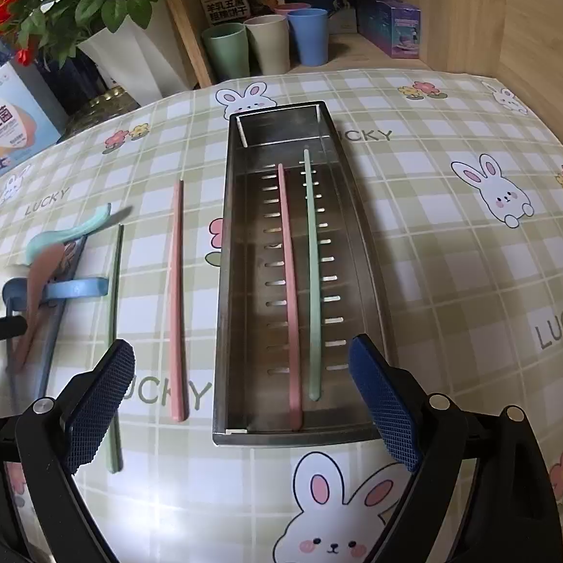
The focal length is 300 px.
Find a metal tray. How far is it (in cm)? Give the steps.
Position in the image: (250, 377)
Endpoints: (220, 271), (380, 277)
Size in the image = √((380 - 220)² + (277 - 271)²) = 160 px
Physical size ≈ 9.6 cm
Distance from the camera = focal length × physical size / size in the image = 300 × 9.6 / 160 = 18.0 cm
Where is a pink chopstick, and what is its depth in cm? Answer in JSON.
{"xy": [174, 263], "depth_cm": 24.6}
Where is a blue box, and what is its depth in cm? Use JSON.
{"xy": [13, 116], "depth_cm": 46.1}
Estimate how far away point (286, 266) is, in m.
0.219
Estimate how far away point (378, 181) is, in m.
0.243
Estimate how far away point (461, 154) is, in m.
0.240
